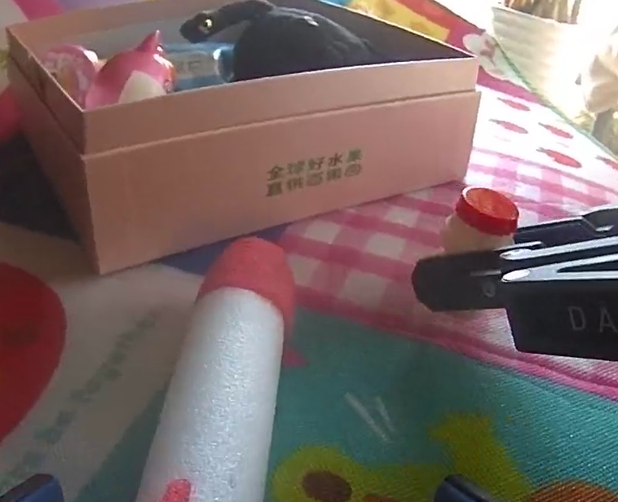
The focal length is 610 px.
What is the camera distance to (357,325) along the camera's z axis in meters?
0.212

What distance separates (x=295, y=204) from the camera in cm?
26.0

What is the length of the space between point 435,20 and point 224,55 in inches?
13.76

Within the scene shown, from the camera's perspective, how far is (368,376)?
191 millimetres

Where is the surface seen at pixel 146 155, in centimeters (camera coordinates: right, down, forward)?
(-5.6, -3.5, 20.8)

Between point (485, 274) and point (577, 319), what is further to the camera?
point (485, 274)

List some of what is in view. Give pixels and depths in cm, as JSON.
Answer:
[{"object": "foam rocket", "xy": [223, 415], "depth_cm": 13.1}]

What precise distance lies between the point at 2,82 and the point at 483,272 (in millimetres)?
337

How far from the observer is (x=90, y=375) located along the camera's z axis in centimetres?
18.1

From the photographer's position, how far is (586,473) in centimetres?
16.0

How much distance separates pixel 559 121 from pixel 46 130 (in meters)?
0.399

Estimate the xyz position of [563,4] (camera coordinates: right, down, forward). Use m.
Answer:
(0.713, -0.698, 1.493)

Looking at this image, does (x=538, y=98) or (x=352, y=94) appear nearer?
(x=352, y=94)

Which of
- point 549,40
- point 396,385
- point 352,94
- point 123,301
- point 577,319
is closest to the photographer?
point 577,319

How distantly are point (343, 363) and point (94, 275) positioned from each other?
0.102 metres

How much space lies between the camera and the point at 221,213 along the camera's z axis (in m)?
0.240

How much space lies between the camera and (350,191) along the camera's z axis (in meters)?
0.273

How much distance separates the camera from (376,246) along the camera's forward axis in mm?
252
